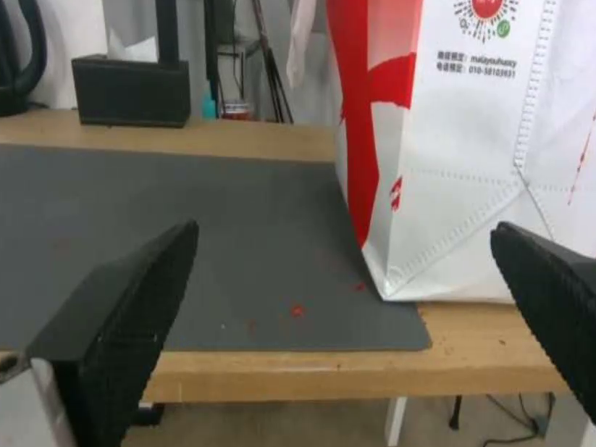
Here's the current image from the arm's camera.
<question>What depth would a depth sensor at the camera report for the black tissue box at (129, 90)?</question>
<answer>73.2cm</answer>
<question>What depth does the camera see the takeout bag at (473, 117) at?</question>
<answer>26.3cm</answer>
<question>For the spot at (322, 293) and the spot at (431, 151), which is farther from the camera?</question>
<answer>the spot at (322, 293)</answer>
<question>Depth of the spot at (355, 251) from the viewer?</question>
<answer>39.0cm</answer>
<question>how far behind the spot at (359, 337), depth-wise, is the spot at (49, 211)?</question>
<answer>13.0cm</answer>
<question>What is the depth value of the spot at (203, 441)?</question>
<answer>110.1cm</answer>
